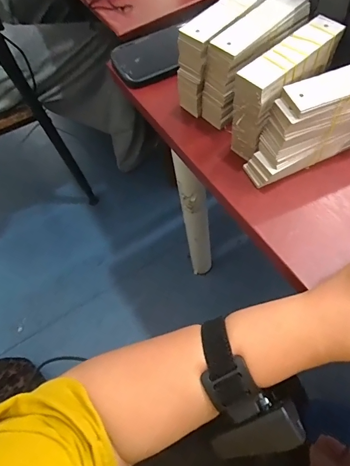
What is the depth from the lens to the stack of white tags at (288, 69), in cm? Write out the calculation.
Edges: (339, 23), (231, 149)
Actual span parallel to the image plane ≈ 17.8 cm
Span in the image = sqrt((339 - 231)^2 + (149 - 23)^2) = 166 px
Focal length ≈ 360 px
Depth = focal length * actual span / span in the image = 360 * 17.8 / 166 = 38.6 cm
